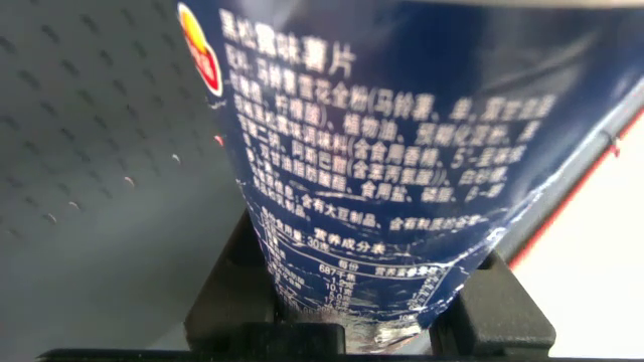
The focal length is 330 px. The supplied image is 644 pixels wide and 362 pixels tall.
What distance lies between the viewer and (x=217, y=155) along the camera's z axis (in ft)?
1.094

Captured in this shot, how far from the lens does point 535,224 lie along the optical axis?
35.0cm

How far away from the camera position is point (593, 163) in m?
0.438

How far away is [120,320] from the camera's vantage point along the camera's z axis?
0.920ft

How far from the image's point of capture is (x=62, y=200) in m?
0.257

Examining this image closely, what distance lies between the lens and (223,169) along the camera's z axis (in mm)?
343
